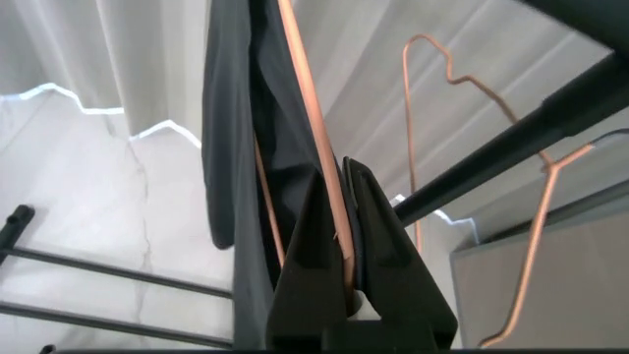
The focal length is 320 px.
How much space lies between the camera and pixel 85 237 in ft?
3.136

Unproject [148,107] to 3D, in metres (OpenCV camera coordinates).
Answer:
(-0.561, -0.242, 1.095)

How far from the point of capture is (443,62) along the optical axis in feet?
2.519

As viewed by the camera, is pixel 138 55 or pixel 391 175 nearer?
pixel 138 55

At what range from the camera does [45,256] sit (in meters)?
0.900

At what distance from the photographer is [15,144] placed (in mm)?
1007

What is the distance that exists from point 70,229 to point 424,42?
43.92 inches

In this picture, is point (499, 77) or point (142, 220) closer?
point (499, 77)

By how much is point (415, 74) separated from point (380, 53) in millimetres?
108

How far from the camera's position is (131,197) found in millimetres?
1056

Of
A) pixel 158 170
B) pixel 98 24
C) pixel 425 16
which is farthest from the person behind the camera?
pixel 158 170

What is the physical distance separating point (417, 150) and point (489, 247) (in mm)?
522

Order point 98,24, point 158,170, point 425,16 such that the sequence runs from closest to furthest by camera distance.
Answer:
1. point 425,16
2. point 98,24
3. point 158,170

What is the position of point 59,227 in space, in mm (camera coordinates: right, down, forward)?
(-755, 149, 946)

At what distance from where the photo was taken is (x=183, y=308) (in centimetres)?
96.2

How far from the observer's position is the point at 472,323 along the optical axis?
3.936 feet

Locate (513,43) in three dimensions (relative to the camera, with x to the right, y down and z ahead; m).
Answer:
(0.444, -0.295, 0.694)

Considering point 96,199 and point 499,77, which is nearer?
point 499,77

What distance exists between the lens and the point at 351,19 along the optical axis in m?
0.728

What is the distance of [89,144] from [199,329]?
2.370ft

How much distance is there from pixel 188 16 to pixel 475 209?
1267mm

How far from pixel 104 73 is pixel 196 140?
35.3cm

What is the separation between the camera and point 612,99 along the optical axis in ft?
0.407
